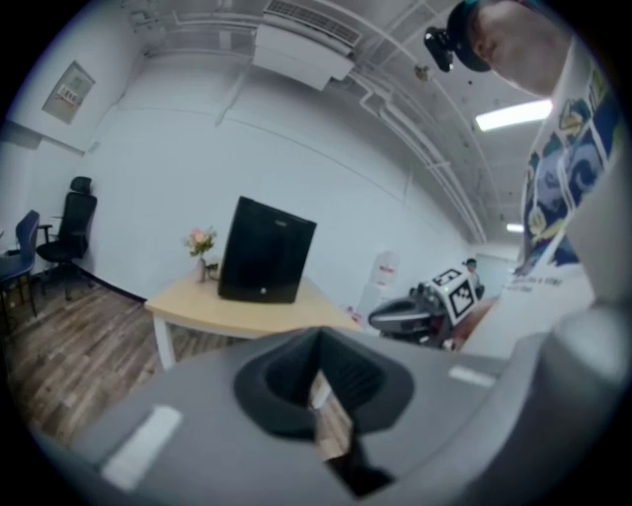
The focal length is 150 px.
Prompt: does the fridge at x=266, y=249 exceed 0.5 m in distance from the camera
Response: yes

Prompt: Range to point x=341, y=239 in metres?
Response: 1.78

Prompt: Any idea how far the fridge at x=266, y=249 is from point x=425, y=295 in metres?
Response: 0.63

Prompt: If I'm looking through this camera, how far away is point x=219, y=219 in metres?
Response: 1.25

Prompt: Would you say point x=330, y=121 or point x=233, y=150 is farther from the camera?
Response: point x=330, y=121

